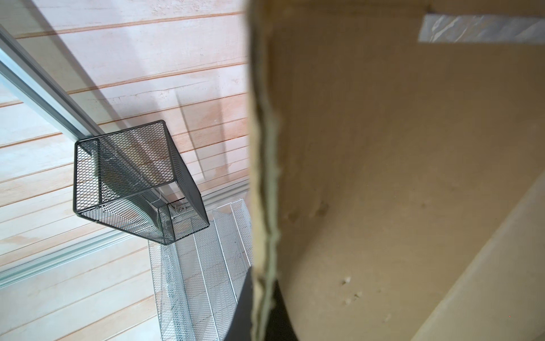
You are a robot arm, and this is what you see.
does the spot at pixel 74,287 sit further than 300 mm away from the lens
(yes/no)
Yes.
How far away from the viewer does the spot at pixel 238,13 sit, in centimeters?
Around 27.6 cm.
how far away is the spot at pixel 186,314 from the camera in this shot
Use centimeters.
Around 56.1 cm.
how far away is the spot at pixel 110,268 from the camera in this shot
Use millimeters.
Around 622 mm.
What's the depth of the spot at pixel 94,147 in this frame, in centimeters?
Around 28.9 cm.
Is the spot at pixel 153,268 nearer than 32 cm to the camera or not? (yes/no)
No.
